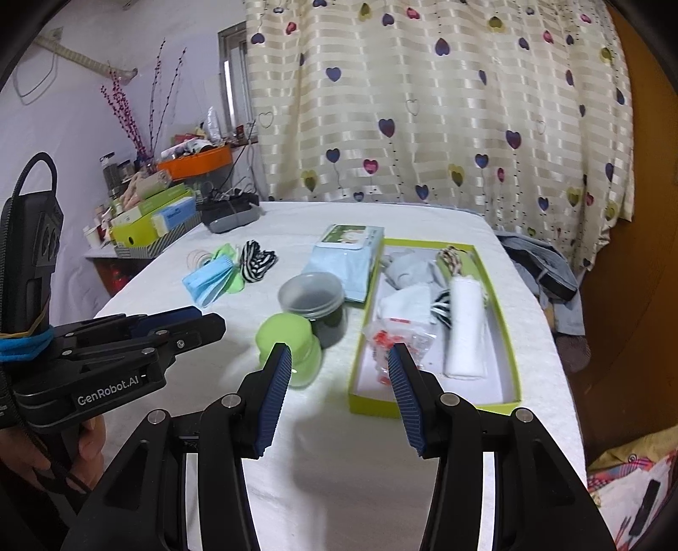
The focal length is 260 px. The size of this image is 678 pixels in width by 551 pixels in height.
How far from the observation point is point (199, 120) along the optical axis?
0.786 m

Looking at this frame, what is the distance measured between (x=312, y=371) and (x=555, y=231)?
0.961 m

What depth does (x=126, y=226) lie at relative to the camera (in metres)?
0.539

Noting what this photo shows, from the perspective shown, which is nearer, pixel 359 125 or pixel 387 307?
pixel 387 307

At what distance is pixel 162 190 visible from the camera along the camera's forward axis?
0.674 meters

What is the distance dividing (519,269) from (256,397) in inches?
29.24

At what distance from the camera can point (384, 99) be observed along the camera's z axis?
63.1 cm

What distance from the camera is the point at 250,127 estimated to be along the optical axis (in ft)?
2.763

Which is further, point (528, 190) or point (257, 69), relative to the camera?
point (528, 190)

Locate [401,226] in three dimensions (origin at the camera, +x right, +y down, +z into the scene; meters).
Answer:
(0.133, -0.119, 0.518)

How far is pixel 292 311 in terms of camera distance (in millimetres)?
246

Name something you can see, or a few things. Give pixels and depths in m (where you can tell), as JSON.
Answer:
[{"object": "white rolled cloth", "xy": [464, 326], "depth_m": 0.223}, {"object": "green-rimmed box", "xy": [507, 348], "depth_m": 0.213}, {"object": "striped sock", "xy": [256, 261], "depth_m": 0.407}, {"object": "green jar", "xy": [292, 343]}]

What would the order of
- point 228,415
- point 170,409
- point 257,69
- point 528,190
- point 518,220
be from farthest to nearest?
point 518,220 → point 528,190 → point 257,69 → point 170,409 → point 228,415

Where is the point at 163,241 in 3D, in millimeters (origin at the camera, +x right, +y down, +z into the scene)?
(-468, -115, 585)

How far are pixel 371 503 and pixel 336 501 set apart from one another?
2.6 cm

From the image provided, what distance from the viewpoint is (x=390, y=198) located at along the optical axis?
0.825 m

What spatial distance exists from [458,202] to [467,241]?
391 millimetres

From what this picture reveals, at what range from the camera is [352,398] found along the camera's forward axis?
0.655 ft
